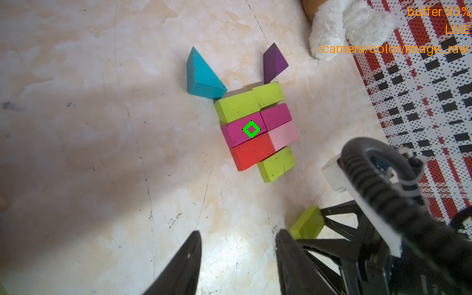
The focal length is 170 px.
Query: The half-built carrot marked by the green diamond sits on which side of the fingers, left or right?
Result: Right, no doubt.
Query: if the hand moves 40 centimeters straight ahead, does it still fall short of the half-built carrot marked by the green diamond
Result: Nope.
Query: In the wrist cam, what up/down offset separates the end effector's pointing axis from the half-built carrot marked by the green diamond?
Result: Estimate: 0.5 centimeters up.
